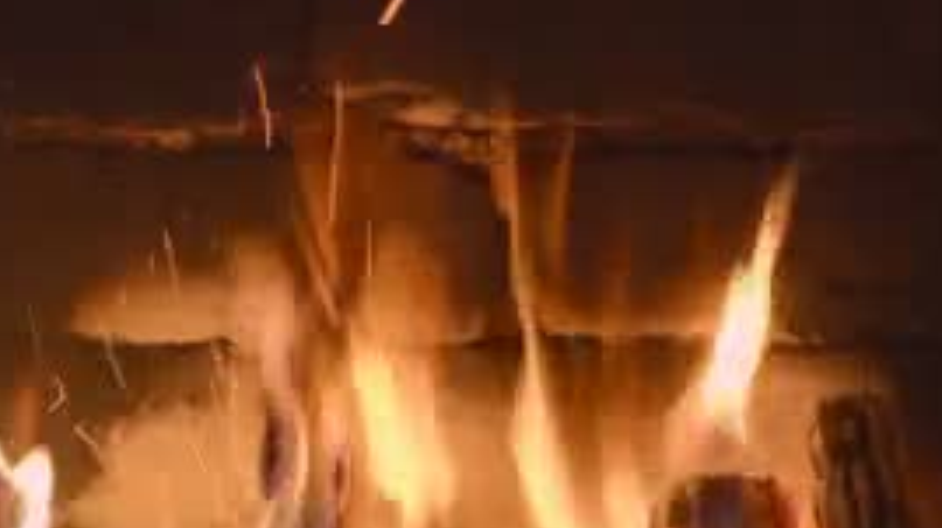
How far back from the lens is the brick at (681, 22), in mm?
~1000 mm
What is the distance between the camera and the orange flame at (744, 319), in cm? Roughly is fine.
~102 cm
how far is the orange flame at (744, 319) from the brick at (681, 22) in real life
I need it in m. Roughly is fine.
~0.10 m
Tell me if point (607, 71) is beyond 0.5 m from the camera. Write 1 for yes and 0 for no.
1
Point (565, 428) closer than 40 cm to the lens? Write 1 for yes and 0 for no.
0
